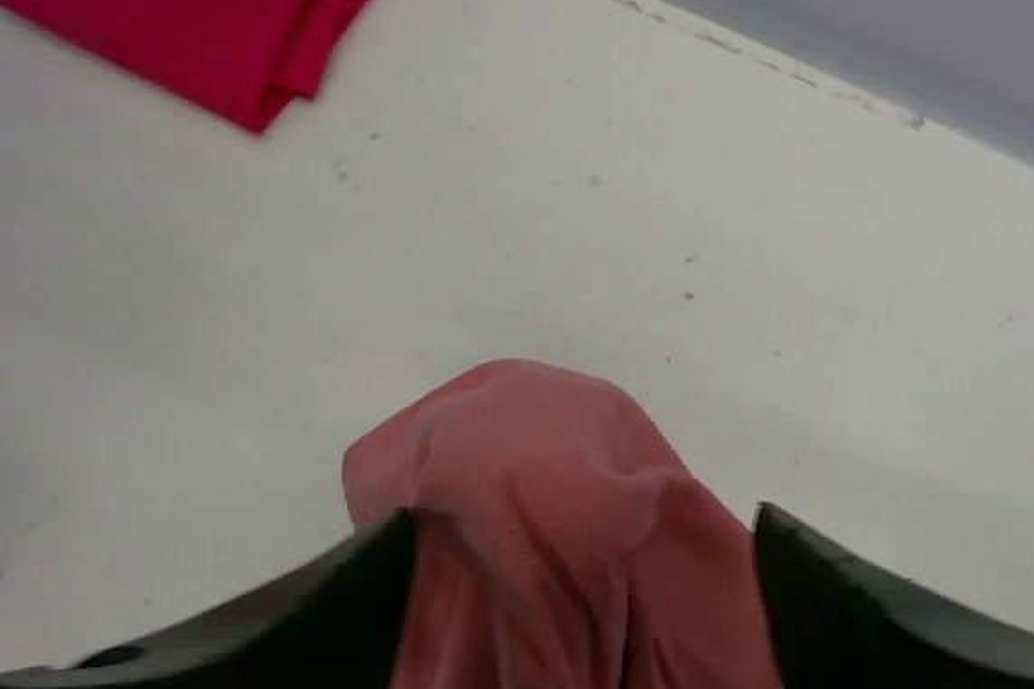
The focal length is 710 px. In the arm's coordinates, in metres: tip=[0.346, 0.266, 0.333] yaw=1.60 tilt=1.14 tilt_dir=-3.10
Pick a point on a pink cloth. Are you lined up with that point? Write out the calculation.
Pink cloth: at (575, 646)
Where the gripper would land, going straight down: (587, 508)
Error right in the image ≈ -0.003 m
Error up in the image ≈ -0.029 m
Image right, in the arm's axes = (cos(yaw), sin(yaw)) = (cos(1.60), sin(1.60)) = (-0.029, 1.000)
Image up, in the arm's axes = (-sin(yaw), cos(yaw)) = (-1.000, -0.029)
Move = error right × image right + error up × image up = -0.003 × (-0.029, 1.000) + (-0.029) × (-1.000, -0.029) = (0.029, -0.002) m
Goal = tip + move = (0.346, 0.266) + (0.029, -0.002) = (0.375, 0.264) m
Length of the move = √(0.029² + (-0.002)²) = 0.029 m
Lined up (within 0.02 m)? 0.029 ≥ 0.02, so no
